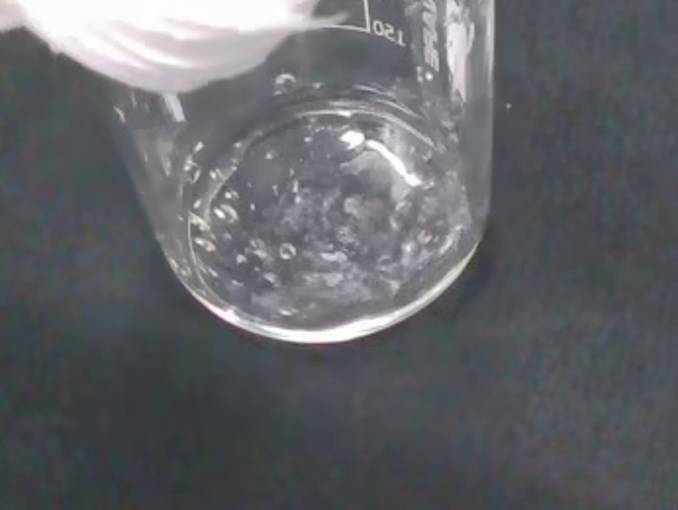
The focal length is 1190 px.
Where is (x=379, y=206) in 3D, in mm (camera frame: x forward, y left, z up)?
(206, -7, 8)

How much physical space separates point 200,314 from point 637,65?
0.10m

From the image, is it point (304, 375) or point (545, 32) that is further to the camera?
point (545, 32)

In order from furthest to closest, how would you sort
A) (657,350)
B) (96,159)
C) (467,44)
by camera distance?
(96,159) → (657,350) → (467,44)

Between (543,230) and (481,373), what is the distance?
0.03 meters

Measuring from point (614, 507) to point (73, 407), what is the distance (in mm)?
95

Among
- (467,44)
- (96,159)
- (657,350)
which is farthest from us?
(96,159)

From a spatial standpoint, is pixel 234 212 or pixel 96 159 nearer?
pixel 234 212

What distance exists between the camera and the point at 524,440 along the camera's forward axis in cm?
20.1

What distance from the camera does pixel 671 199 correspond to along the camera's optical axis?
22.7cm

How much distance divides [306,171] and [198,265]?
2.8 cm

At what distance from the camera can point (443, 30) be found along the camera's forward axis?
0.18m

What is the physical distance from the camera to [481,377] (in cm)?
20.9

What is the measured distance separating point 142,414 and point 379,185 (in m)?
0.06

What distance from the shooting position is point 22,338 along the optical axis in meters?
0.22

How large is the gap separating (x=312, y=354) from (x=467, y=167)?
43 mm

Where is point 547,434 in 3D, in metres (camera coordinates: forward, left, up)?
(0.201, -0.036, -0.031)

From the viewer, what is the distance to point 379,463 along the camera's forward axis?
20.1 centimetres

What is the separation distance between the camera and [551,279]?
0.22 m

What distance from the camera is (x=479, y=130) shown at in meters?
0.21

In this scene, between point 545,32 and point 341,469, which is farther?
point 545,32

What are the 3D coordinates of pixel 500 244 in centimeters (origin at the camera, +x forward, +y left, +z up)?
(22.4, -3.0, 0.2)

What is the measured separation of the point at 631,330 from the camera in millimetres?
211
